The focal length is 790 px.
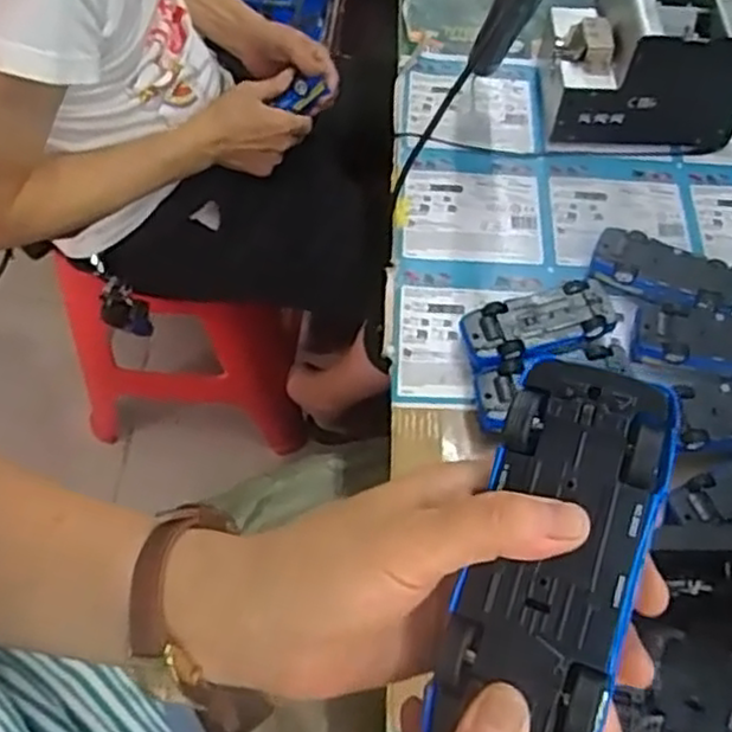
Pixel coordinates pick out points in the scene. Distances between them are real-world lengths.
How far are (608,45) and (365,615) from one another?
669 millimetres

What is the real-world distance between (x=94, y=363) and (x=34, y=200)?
0.503 meters

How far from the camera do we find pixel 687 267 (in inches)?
27.21

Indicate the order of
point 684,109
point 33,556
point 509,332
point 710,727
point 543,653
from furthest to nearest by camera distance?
point 684,109 → point 509,332 → point 710,727 → point 33,556 → point 543,653

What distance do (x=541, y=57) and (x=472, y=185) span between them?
0.216 meters

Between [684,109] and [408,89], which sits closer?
[684,109]

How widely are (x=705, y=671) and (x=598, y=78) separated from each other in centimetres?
52.6

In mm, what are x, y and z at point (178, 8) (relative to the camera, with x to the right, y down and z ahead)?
(-203, -388, 838)

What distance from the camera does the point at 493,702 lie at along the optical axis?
0.773 ft

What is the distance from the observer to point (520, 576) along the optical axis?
249 millimetres

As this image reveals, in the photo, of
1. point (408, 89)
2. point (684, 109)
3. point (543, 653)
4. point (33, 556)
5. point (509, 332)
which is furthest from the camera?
point (408, 89)

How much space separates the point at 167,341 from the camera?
1.348 metres

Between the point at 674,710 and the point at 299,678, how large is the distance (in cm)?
33.0

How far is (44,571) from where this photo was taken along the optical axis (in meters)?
0.295

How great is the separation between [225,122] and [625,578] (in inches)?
27.95

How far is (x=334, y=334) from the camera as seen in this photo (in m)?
1.269

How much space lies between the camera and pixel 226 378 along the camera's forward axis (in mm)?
1192

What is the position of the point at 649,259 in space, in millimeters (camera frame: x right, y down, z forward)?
(261, -98, 702)

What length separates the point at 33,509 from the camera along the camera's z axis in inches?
12.35

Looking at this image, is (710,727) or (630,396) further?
(710,727)

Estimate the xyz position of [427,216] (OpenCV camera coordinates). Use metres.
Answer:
(0.060, -0.146, 0.754)

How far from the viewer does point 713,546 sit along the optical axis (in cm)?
52.7

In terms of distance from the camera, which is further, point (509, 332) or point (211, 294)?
point (211, 294)
